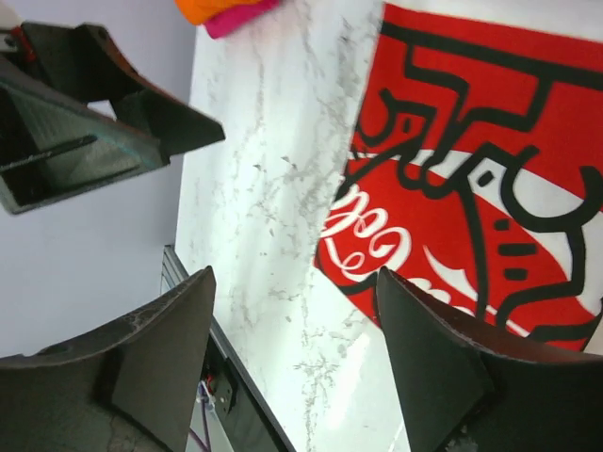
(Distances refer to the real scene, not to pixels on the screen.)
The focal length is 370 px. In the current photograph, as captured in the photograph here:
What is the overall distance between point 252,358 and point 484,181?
411mm

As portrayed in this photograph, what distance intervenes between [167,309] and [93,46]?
0.229m

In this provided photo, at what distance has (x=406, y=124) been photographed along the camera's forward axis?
0.746 ft

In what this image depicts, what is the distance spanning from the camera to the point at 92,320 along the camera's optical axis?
0.828 metres

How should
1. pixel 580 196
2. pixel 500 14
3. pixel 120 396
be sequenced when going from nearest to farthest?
pixel 120 396 < pixel 580 196 < pixel 500 14

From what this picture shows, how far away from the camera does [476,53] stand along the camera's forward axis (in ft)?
0.611

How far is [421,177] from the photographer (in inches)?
8.74

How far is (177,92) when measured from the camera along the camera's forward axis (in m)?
0.693

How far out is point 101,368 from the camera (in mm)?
63

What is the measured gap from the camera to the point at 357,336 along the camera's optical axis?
1.093ft

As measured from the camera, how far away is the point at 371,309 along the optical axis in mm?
272

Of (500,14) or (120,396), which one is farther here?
(500,14)

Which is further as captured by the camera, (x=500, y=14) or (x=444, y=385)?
(x=500, y=14)

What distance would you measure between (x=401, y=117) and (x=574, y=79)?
93mm

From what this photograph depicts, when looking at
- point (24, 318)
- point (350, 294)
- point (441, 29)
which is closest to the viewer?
point (441, 29)

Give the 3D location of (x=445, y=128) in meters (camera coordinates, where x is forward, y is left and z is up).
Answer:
(0.205, -0.082, 0.055)

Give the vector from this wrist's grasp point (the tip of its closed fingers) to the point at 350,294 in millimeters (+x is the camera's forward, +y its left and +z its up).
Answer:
(143, -42, -33)

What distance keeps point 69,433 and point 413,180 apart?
210 mm

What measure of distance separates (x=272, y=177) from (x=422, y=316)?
362mm

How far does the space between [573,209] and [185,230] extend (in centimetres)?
65.6

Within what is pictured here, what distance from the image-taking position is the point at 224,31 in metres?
0.494

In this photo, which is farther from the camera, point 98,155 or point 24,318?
point 24,318

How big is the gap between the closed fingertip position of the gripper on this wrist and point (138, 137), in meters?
0.102

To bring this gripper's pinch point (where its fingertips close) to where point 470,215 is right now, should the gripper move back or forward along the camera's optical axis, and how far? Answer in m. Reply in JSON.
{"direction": "forward", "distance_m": 0.048}

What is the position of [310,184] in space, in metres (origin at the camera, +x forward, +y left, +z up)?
(0.381, -0.011, 0.044)

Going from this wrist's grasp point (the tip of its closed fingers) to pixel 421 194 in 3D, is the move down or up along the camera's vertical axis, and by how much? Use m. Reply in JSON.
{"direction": "up", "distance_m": 0.040}

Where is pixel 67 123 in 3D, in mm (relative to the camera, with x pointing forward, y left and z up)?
(177, 113, 50)
